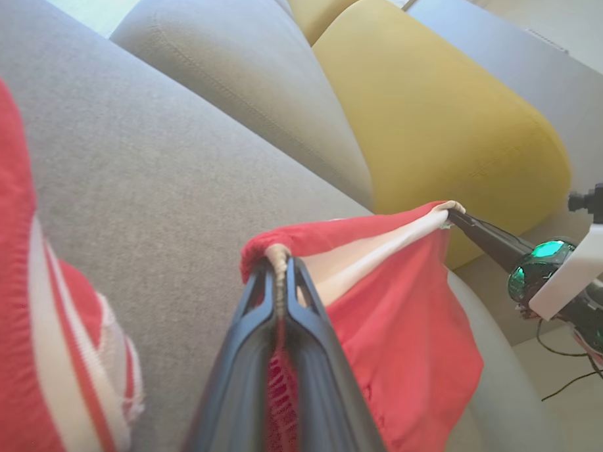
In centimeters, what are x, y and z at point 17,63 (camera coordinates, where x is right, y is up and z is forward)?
(-16.5, 9.5, 16.6)

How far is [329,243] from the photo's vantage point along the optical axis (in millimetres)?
131

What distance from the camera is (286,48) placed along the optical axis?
80.8 cm

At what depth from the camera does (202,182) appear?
0.218m

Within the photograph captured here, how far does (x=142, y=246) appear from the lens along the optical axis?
6.11 inches

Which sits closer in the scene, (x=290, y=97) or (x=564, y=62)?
(x=290, y=97)

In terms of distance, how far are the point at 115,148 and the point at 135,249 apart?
0.231 feet

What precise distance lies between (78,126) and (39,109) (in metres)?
0.020

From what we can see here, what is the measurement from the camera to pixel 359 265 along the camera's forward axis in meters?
0.139

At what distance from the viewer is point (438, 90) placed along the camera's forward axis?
2.469 ft

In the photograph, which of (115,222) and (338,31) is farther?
(338,31)

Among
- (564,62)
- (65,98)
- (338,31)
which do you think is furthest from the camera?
(338,31)

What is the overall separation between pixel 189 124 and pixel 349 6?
132.9cm

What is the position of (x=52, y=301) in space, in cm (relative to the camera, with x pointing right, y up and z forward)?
(-7.4, -2.3, 9.0)

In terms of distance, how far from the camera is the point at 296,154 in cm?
60.8

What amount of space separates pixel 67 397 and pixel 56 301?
2.8cm

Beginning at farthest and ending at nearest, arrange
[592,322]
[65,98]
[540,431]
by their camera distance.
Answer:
[540,431]
[592,322]
[65,98]

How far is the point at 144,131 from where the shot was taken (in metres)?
0.208

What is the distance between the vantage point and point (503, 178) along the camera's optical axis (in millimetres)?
657

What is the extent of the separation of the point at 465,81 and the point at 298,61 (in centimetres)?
40.4

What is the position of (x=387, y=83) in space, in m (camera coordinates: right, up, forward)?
(0.233, 0.391, 0.881)

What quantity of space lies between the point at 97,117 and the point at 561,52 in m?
1.209

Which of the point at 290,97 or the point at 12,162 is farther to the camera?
the point at 290,97
